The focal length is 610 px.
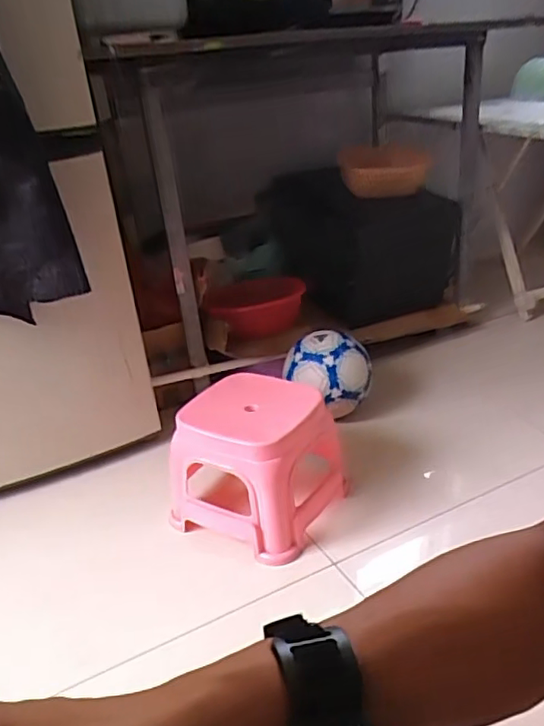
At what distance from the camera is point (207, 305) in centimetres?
155.7

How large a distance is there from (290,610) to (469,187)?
1.22m

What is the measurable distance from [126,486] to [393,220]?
37.49 inches

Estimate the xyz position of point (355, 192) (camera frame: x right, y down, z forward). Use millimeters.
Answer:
(216, -415, 1604)

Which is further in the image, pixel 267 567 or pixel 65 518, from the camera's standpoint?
pixel 65 518

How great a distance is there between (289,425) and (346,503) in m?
0.23

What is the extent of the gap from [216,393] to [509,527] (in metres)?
0.59

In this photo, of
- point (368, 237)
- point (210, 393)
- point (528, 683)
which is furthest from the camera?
point (368, 237)

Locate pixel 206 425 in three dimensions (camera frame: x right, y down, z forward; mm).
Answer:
(-107, 109, 1007)

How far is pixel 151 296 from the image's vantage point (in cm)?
132.9

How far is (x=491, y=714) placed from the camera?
29.6cm

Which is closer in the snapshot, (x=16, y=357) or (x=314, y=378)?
(x=16, y=357)

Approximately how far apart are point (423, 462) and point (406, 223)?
678 millimetres

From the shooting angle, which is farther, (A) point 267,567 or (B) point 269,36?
(B) point 269,36

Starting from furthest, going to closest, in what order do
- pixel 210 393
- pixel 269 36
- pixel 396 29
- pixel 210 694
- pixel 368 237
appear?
pixel 368 237, pixel 396 29, pixel 269 36, pixel 210 393, pixel 210 694

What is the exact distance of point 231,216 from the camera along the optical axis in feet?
5.14

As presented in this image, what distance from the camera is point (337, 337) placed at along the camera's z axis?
135.1cm

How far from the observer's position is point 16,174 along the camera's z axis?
0.92 m

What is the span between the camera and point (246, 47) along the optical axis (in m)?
1.21

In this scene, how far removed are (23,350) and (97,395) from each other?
7.02 inches

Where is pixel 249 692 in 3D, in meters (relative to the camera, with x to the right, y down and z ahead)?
(-0.010, 0.144, 0.248)

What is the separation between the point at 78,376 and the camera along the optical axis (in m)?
1.24

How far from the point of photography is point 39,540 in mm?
1069
